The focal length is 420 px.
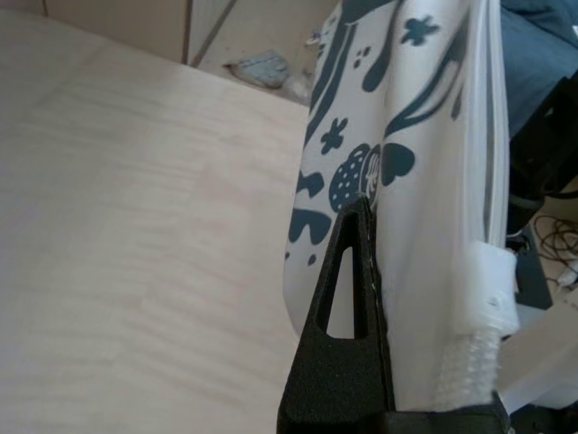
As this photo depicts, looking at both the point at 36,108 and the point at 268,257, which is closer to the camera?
the point at 268,257

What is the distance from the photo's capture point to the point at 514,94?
1324 millimetres

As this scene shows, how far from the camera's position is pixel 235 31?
2.055m

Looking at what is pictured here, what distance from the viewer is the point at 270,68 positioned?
1.895m

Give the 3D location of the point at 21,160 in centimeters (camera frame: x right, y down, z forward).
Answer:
(-18.1, -3.8, 30.2)

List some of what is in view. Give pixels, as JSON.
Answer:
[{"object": "bag", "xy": [430, 144]}]

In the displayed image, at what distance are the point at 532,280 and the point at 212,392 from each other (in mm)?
517

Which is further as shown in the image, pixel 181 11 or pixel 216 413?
pixel 181 11

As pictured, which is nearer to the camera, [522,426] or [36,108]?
[36,108]

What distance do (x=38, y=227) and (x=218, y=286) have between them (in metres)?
0.115

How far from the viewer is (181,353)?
0.237m

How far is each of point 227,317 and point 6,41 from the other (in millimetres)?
309

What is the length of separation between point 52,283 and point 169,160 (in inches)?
4.94

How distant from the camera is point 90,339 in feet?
0.761

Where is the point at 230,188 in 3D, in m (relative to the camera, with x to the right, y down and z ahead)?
(-0.045, -0.022, 0.331)

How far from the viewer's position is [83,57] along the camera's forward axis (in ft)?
1.272

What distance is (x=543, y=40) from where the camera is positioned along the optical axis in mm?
1383

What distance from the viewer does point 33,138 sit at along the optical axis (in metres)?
0.317
